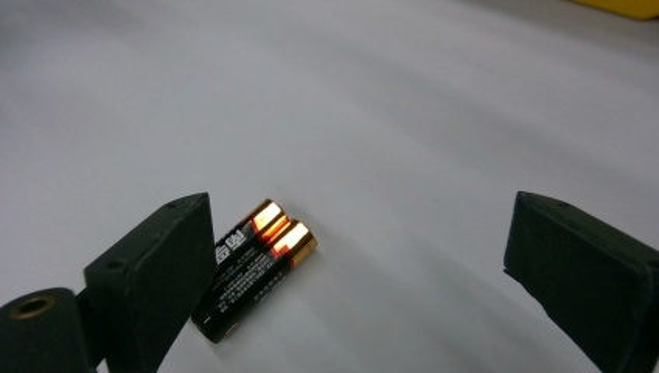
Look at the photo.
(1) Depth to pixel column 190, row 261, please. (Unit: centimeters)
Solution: 7.7 cm
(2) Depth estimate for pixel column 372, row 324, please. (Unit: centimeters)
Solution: 11.5 cm
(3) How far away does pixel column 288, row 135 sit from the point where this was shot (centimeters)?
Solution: 16.5 cm
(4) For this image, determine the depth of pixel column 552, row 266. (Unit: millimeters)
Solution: 78 mm
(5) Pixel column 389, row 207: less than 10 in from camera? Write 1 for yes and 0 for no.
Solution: 1
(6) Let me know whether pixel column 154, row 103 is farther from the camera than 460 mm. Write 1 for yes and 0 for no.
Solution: 0
